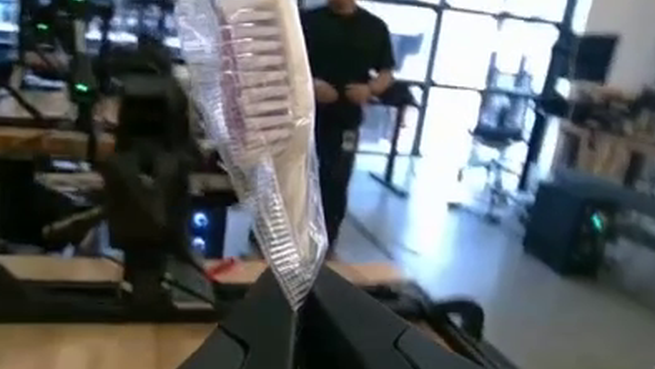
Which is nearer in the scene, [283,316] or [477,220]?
[283,316]

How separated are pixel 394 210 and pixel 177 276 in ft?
11.376

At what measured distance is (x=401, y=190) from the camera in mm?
4543

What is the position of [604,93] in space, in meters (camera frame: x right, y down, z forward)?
(1.810, -0.597, 3.847)

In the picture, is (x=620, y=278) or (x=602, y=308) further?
(x=620, y=278)

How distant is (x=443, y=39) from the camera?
15.938 feet

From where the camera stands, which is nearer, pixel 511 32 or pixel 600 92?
pixel 600 92

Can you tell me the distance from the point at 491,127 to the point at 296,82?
16.359 ft

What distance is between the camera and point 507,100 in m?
4.849

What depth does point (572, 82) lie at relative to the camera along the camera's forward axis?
3982mm

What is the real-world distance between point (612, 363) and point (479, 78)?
3.101 m

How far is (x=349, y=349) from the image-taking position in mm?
72

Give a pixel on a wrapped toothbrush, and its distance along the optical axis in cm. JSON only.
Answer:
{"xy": [266, 117], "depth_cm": 9.8}

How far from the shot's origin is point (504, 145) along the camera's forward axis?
4.794 m

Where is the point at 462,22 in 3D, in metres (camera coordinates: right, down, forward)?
(1.141, -1.391, 4.863)

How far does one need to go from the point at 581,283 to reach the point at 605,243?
287 millimetres

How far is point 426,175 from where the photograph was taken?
497.9 cm

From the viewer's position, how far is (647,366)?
96.62 inches
